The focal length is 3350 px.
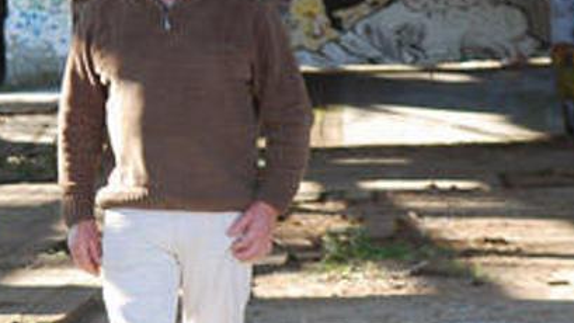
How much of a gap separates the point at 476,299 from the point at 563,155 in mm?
19011

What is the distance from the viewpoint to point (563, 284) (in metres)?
19.8

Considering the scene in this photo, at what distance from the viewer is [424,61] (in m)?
61.9

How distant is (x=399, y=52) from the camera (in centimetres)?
6098

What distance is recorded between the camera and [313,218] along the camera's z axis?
26.9 meters

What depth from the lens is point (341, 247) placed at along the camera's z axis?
22.7 metres

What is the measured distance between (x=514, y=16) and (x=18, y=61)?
497 inches

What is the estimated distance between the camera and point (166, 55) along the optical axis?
910 cm

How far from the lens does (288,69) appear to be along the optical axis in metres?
9.32

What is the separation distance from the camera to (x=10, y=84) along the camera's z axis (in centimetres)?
7042

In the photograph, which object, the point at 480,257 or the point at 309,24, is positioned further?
the point at 309,24

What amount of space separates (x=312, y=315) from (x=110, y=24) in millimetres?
8822

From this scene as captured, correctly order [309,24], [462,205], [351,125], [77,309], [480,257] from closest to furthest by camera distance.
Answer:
[77,309] → [480,257] → [462,205] → [351,125] → [309,24]

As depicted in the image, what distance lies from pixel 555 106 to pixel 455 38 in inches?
596

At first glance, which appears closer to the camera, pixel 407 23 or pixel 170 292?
pixel 170 292

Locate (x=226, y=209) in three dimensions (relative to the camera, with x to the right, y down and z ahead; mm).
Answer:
(-163, 131, 9084)

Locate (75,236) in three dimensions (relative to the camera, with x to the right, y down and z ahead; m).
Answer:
(-0.59, 0.21, 9.30)

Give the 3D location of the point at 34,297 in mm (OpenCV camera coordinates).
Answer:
(-1459, 782, 19347)

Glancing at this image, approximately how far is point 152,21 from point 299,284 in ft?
36.8

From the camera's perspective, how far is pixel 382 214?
88.1 ft

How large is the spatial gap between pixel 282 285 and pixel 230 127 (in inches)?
437

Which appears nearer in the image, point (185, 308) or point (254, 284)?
point (185, 308)

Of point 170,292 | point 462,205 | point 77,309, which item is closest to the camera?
point 170,292
